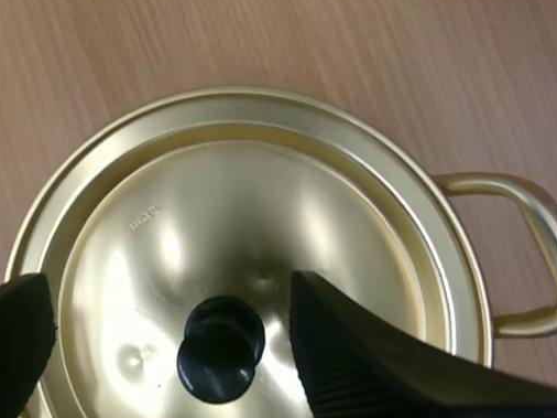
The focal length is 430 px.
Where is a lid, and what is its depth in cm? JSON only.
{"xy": [178, 184], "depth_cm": 16.1}
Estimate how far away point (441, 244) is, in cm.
14.3
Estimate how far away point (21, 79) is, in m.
0.24
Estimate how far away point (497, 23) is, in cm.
20.9
